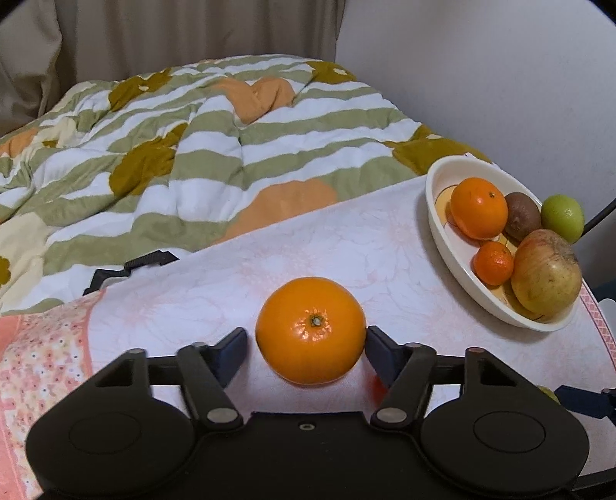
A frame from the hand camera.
the loose orange at pixel 311,330 camera depth (cm): 13.0
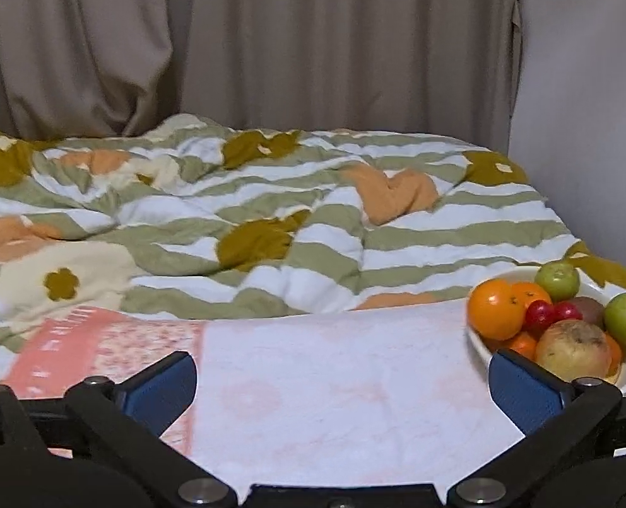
the spot at 309,274 camera depth (cm): 76.9
